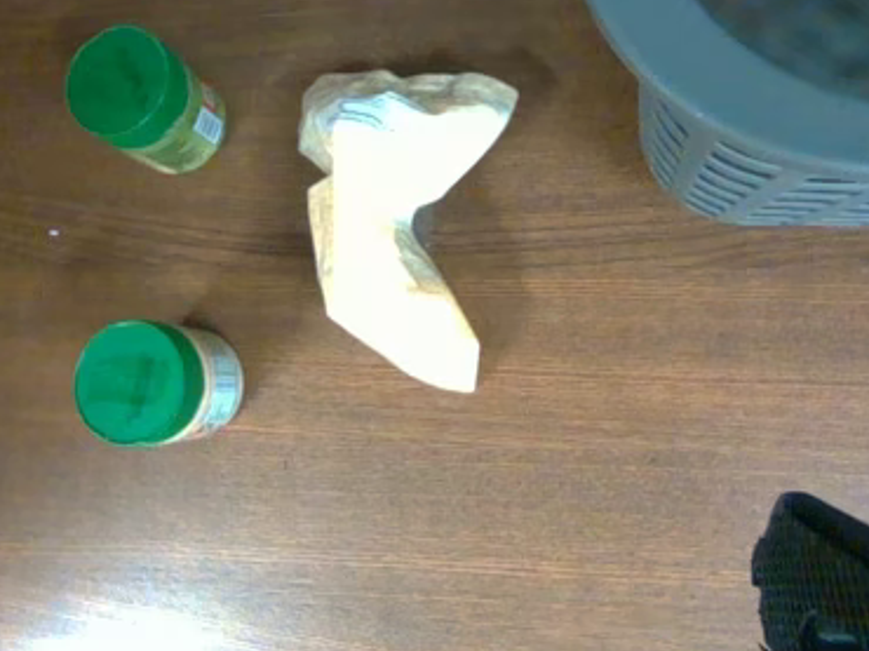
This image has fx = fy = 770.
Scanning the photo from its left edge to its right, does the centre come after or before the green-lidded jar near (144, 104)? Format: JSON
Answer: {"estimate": "after"}
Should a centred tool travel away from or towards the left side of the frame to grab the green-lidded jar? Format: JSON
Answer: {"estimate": "towards"}
